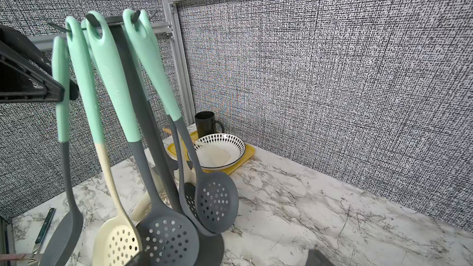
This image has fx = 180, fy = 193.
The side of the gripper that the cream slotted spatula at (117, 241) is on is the left.
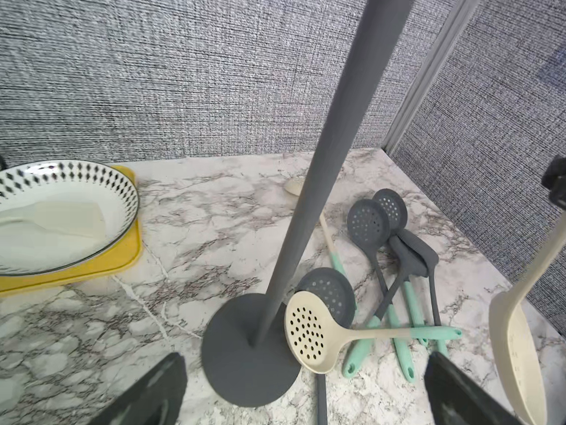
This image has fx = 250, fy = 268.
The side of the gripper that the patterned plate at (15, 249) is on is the left.
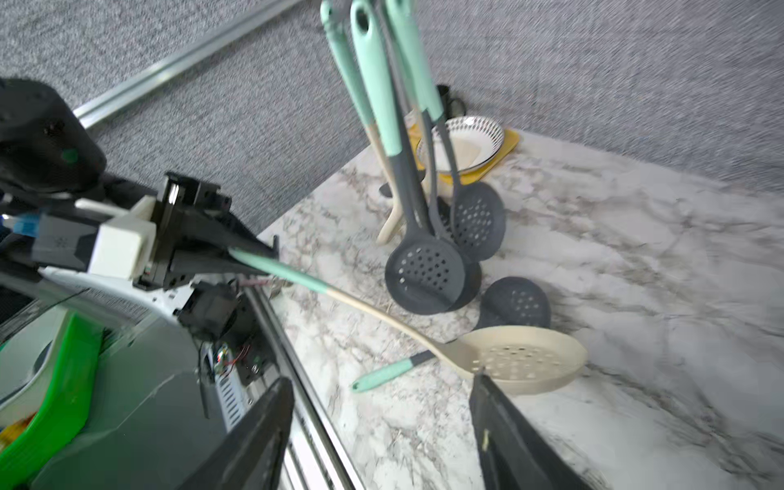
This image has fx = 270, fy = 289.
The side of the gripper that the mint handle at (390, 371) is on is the right.
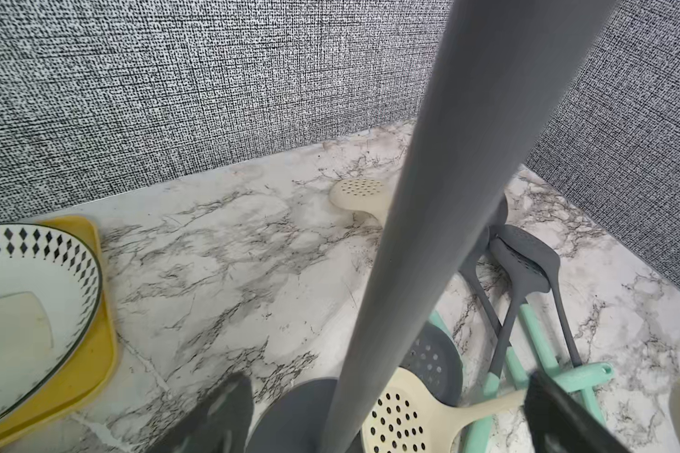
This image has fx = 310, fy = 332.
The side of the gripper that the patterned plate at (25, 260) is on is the left.
